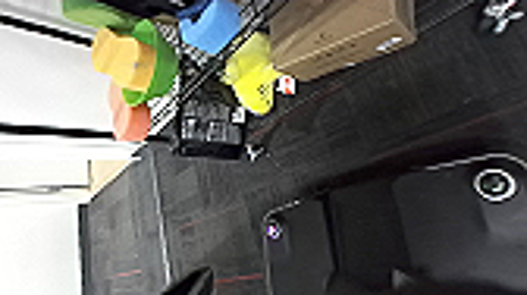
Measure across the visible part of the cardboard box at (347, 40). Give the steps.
Actual size: about 35.5 cm
Opposite edges: (271, 40), (415, 40)
Apparent size = 415 - 271 = 144 px
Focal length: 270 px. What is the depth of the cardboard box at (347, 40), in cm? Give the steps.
Distance from the camera = focal length * actual size / apparent size = 270 * 35.5 / 144 = 66.6 cm
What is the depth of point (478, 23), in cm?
69.8
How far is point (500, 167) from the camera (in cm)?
49.5
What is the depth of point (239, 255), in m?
1.34
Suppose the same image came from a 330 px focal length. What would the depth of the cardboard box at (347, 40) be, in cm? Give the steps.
Distance from the camera = focal length * actual size / apparent size = 330 * 35.5 / 144 = 81.4 cm
